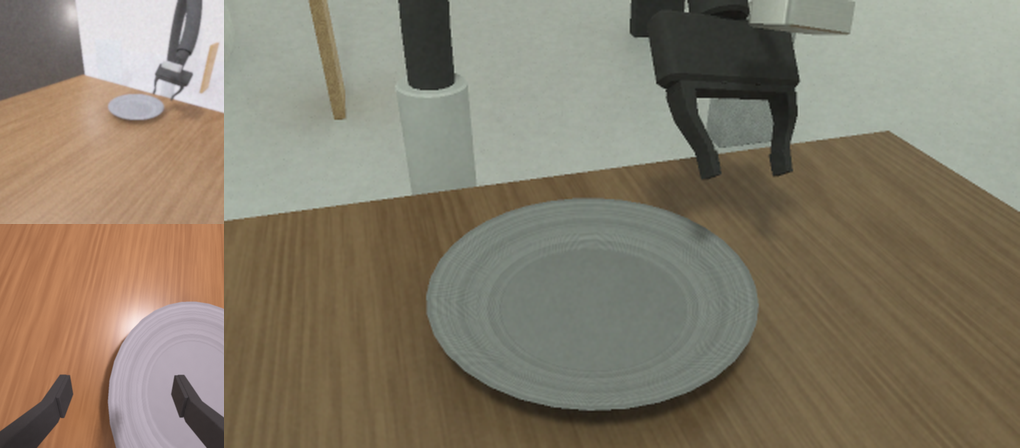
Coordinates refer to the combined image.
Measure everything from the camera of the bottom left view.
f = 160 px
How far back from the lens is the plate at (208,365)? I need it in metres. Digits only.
0.215
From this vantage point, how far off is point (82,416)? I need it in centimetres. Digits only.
18.5
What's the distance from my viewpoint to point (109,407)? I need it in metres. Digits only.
0.167
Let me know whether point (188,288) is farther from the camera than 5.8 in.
Yes.
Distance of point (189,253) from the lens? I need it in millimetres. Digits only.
269
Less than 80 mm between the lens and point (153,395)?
No.
